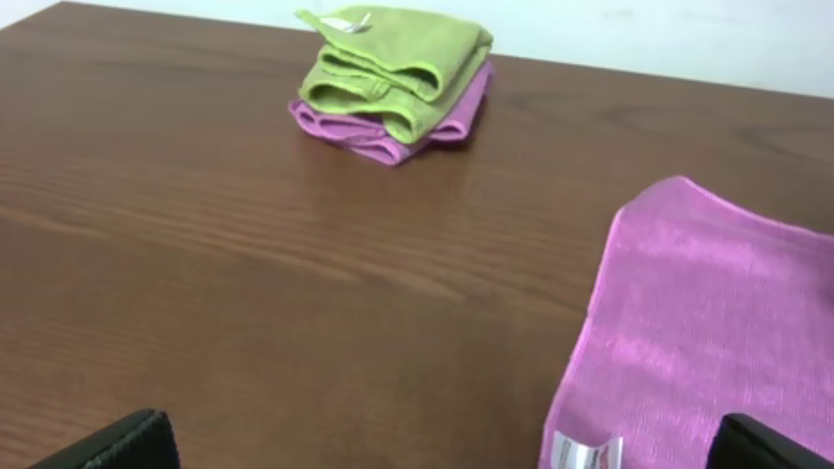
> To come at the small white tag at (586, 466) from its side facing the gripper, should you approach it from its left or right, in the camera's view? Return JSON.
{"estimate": "left"}
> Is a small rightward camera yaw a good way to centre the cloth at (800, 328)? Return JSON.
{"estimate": "yes"}
